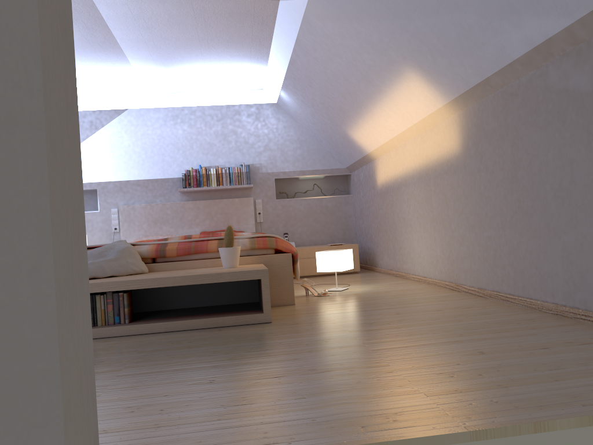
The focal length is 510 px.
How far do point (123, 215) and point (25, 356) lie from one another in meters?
5.64

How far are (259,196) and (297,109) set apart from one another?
1216mm

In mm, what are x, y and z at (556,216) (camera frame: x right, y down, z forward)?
(1275, -30, 2522)

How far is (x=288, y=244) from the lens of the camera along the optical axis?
3705mm

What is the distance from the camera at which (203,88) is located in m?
6.42

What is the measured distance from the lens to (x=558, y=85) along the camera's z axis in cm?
244

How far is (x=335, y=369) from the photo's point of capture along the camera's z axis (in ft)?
6.03

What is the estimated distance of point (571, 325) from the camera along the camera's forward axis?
2273 mm

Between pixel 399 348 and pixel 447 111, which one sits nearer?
pixel 399 348

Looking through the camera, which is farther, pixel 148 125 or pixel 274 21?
pixel 148 125

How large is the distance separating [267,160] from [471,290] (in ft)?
12.3

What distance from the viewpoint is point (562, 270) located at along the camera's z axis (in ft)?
8.20

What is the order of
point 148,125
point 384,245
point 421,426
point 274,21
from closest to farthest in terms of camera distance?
point 421,426, point 274,21, point 384,245, point 148,125

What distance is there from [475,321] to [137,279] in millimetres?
1791

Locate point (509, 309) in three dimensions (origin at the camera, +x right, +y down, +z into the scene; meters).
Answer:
(1.16, 0.47, 2.79)

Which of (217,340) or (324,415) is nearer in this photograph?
(324,415)

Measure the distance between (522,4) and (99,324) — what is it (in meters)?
2.70

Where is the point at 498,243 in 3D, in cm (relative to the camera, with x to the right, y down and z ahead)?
(122, 13, 309)

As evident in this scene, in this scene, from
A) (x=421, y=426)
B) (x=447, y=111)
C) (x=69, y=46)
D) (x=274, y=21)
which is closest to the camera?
(x=69, y=46)

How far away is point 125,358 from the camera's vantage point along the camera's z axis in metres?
2.25

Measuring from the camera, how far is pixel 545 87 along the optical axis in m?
2.54

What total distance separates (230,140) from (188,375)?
4.97 metres

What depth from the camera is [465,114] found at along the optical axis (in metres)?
3.41
